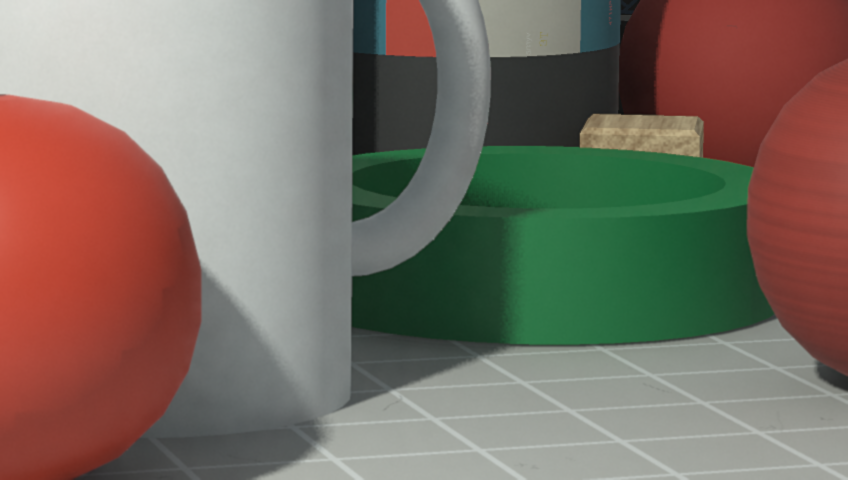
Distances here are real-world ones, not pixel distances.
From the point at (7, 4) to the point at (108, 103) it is 24 millimeters.
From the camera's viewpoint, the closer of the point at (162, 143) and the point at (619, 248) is the point at (162, 143).
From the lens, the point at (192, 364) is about 561 millimeters away.
